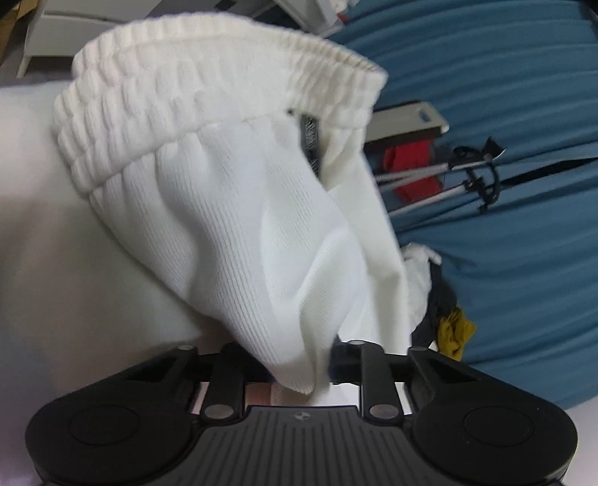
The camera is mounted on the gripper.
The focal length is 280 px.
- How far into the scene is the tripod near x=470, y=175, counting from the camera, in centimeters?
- 104.4 centimeters.
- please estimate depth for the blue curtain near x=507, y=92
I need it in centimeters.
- 103.1 centimeters.
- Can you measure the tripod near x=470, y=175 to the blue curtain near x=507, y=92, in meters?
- 0.597 meters.
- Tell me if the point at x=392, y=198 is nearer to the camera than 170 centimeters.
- Yes.
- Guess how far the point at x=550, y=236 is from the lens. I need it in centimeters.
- 111.4 centimeters.
